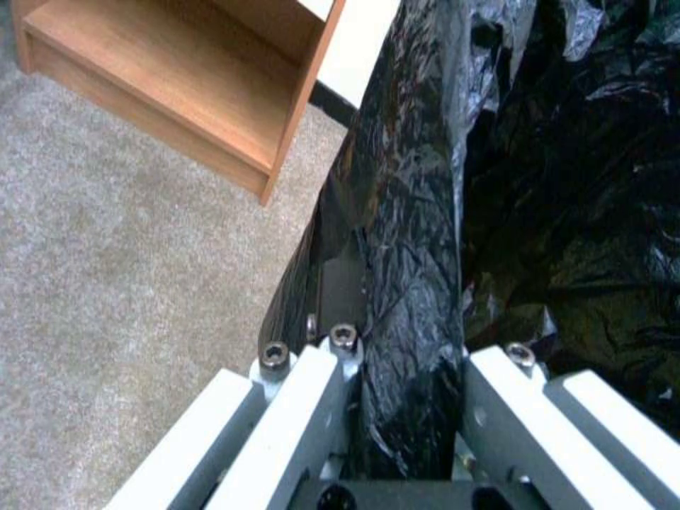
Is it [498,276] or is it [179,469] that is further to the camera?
[498,276]

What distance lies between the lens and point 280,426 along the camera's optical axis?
0.07 metres

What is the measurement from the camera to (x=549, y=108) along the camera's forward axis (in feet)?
0.60

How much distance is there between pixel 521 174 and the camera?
0.657 feet

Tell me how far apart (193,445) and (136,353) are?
425mm

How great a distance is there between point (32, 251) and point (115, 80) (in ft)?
0.72

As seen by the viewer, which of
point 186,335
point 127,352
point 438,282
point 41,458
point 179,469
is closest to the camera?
point 179,469

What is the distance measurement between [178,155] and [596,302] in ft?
1.93

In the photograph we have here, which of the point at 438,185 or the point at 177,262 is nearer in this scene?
the point at 438,185

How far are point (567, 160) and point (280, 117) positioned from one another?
538 mm

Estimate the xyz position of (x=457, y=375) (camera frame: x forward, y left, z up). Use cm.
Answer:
(8.1, -2.7, -2.1)

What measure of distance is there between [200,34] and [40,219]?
1.204 ft

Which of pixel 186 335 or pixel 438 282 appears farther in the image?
pixel 186 335

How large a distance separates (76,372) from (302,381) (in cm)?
42.6

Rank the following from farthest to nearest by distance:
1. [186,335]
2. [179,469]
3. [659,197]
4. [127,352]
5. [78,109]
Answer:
[78,109] > [186,335] > [127,352] > [659,197] > [179,469]

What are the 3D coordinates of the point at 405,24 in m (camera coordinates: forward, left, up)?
(0.109, -0.021, 0.054)

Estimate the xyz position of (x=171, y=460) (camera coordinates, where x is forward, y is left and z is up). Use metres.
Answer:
(0.062, 0.030, -0.028)

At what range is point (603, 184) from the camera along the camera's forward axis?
0.19 meters

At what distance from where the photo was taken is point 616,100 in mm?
176

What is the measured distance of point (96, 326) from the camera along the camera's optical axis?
412 mm

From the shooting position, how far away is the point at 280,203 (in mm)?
656

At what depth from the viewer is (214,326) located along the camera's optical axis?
0.49 metres

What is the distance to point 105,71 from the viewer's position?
0.51 metres
